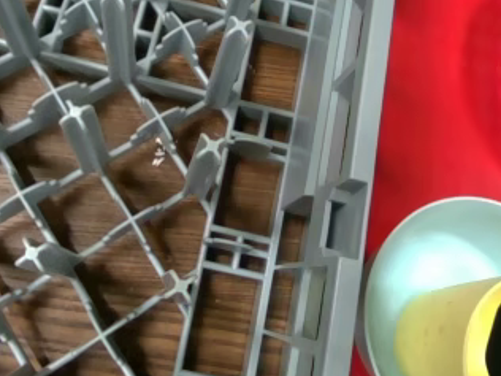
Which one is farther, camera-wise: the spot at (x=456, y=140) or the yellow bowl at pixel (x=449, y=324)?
The spot at (x=456, y=140).
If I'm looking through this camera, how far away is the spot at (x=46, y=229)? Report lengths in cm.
24.4 cm.
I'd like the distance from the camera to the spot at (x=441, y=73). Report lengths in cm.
32.6 cm.
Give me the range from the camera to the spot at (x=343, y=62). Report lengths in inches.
9.5 in.
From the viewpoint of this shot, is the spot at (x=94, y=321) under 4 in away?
No.
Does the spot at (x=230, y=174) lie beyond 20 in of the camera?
No.
